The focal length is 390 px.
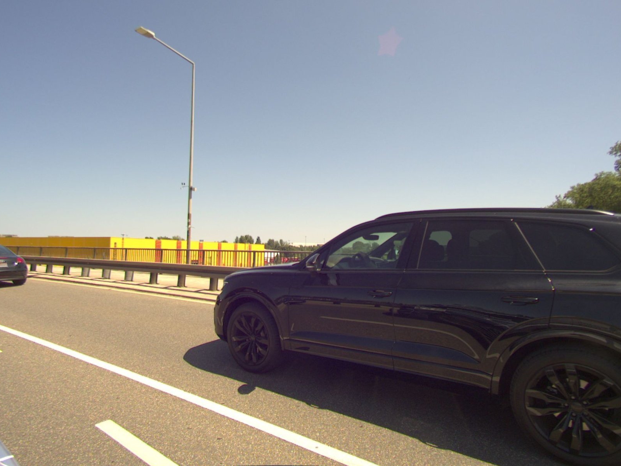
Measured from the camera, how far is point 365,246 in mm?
3632

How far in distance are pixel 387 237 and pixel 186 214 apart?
12.6 meters

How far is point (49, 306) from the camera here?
8003 mm

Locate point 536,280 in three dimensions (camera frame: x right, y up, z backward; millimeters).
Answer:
(1534, -315, -2765)

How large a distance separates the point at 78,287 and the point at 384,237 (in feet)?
36.3

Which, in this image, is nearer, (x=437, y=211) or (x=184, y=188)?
(x=437, y=211)

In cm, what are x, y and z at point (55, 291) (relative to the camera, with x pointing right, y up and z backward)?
(-732, -162, -1061)

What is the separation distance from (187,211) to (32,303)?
7123 millimetres

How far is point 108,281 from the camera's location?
12371 mm

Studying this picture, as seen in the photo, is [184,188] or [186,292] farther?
[184,188]

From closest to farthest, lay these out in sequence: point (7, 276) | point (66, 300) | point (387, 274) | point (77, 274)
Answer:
point (387, 274) → point (66, 300) → point (7, 276) → point (77, 274)

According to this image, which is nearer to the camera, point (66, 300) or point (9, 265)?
point (66, 300)

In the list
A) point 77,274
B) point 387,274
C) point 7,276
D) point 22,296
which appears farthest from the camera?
point 77,274

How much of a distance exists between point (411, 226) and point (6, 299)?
10344mm

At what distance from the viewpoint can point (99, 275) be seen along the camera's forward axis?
14812 millimetres

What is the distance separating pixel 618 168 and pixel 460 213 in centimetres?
9618

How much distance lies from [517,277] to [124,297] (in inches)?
363

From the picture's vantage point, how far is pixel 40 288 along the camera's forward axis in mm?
11159

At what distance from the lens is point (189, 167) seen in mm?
15176

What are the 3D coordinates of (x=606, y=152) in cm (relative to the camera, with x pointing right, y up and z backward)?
(5645, 1507, -7864)

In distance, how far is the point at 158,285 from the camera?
11.4 meters

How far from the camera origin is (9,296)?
9614 millimetres

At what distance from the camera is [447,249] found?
12.1 feet
